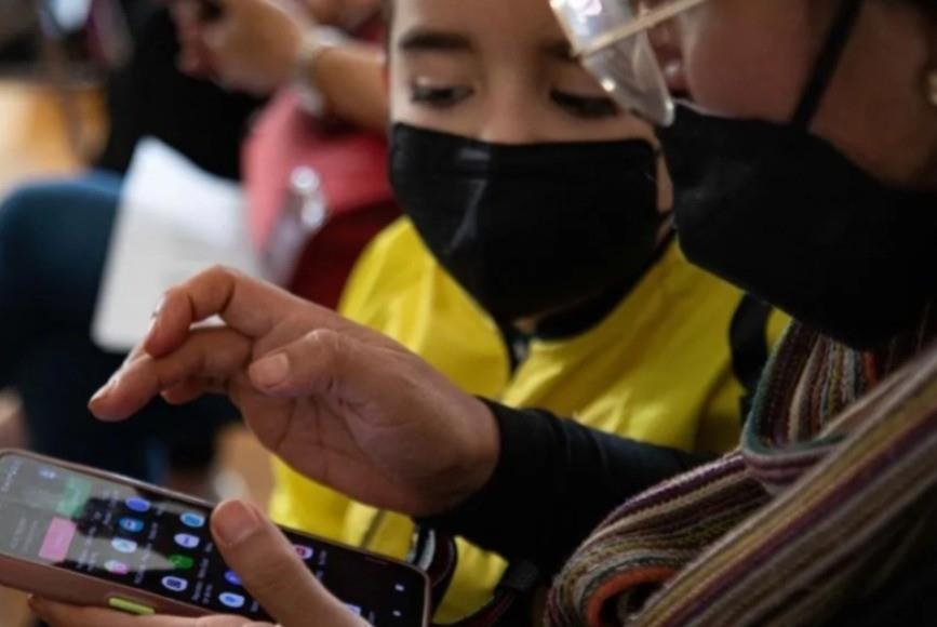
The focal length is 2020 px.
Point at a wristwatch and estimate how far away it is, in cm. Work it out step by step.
Position in the image: (308, 67)
Edges: (306, 111), (322, 26)
Size in the image = √((322 - 306)² + (111 - 26)²) = 86 px
True size ≈ 6.7 cm
Depth = focal length × true size / size in the image = 2020 × 6.7 / 86 = 157.4 cm
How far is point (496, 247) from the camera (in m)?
1.204
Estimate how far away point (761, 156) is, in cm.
99.4
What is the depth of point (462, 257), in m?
1.221
